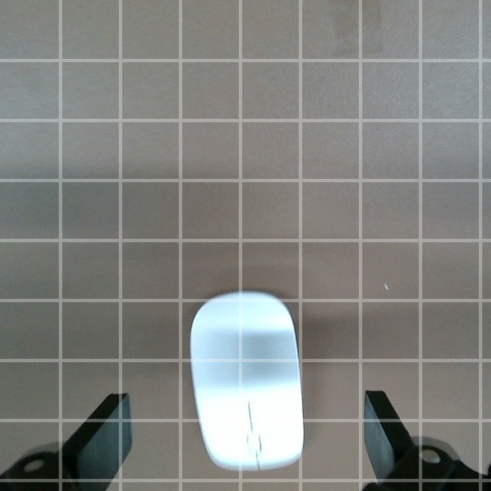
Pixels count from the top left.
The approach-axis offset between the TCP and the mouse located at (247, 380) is 6cm.
